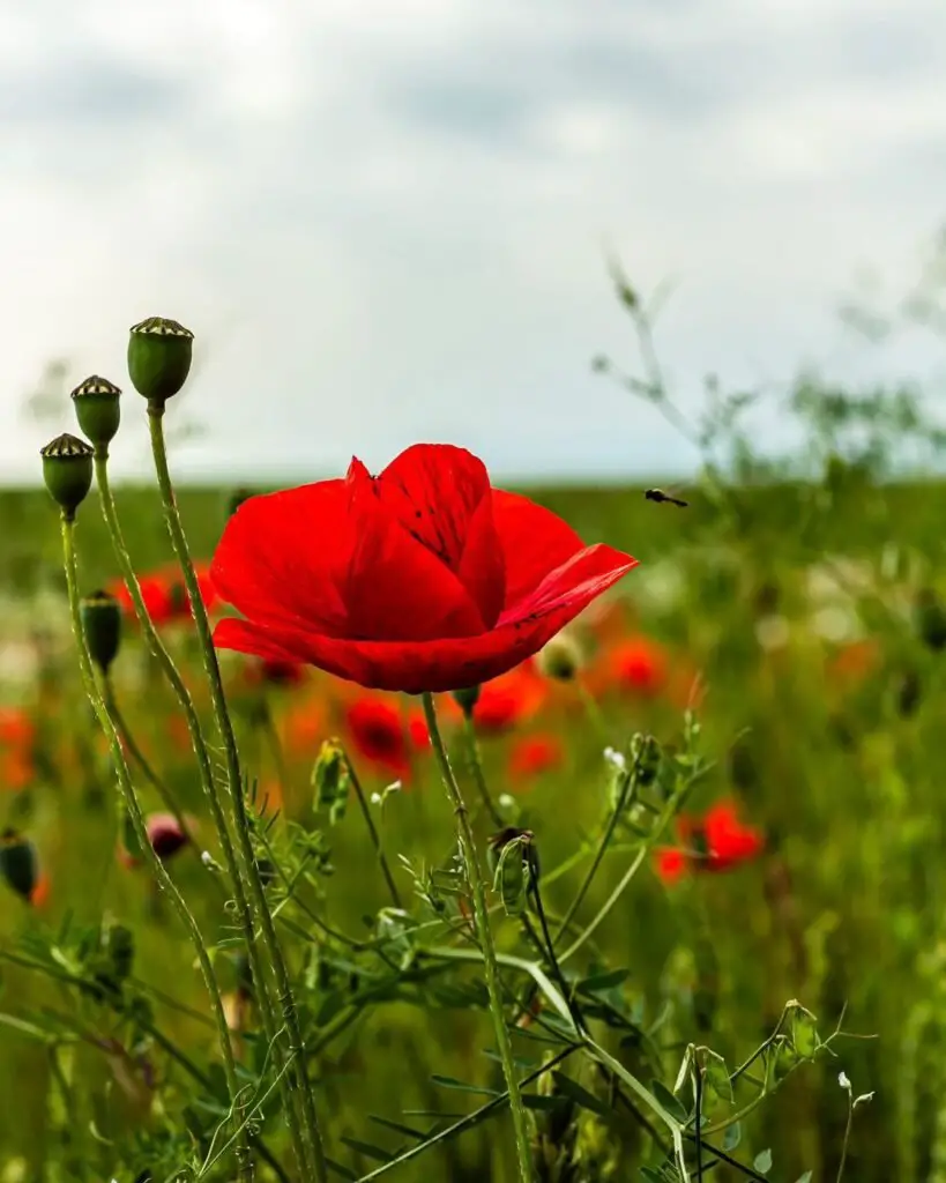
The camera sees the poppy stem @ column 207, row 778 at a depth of 0.427 meters.
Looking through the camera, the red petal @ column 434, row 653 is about 0.425 meters away.
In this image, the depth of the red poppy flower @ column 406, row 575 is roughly 0.449 meters.
